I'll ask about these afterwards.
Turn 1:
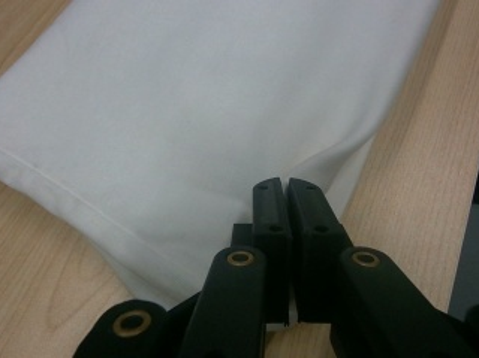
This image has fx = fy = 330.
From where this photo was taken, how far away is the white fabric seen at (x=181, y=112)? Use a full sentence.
Judging by eye, the white fabric seen at (x=181, y=112) is 14 centimeters from the camera.
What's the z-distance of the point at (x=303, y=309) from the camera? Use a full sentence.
The estimated depth of the point at (x=303, y=309) from the camera is 8 centimeters.
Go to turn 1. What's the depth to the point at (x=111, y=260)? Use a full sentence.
From where the picture was taken, the point at (x=111, y=260) is about 11 centimeters away.
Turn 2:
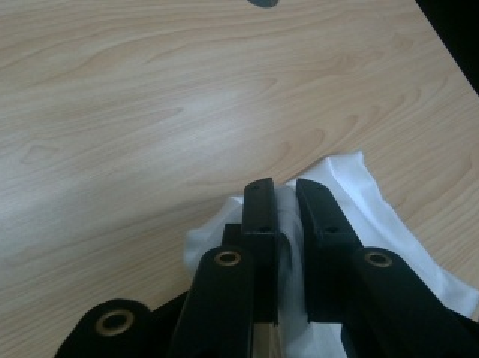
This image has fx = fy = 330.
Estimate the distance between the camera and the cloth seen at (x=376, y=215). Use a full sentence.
The cloth seen at (x=376, y=215) has a depth from the camera of 28 centimeters.
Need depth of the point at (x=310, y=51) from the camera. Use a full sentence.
In this image, the depth of the point at (x=310, y=51) is roughly 33 centimeters.
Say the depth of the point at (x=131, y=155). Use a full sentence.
The point at (x=131, y=155) lies at roughly 23 centimeters from the camera.
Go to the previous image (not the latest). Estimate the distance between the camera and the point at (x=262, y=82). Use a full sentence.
The distance from the camera to the point at (x=262, y=82) is 15 centimeters.
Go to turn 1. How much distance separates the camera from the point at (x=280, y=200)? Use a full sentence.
The camera is separated from the point at (x=280, y=200) by 9 centimeters.
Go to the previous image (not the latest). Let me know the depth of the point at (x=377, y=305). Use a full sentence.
Relative to the camera, the point at (x=377, y=305) sits at a depth of 5 centimeters.
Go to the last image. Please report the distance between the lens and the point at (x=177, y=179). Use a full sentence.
The camera sees the point at (x=177, y=179) at a depth of 24 centimeters.
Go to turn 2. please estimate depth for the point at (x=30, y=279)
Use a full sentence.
The distance from the camera to the point at (x=30, y=279) comes out to 19 centimeters.
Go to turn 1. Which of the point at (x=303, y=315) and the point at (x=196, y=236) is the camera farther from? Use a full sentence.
Of the two, the point at (x=303, y=315) and the point at (x=196, y=236), the farther is the point at (x=196, y=236).
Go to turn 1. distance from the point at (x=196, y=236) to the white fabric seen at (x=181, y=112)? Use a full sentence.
The direct distance between the point at (x=196, y=236) and the white fabric seen at (x=181, y=112) works out to 6 centimeters.
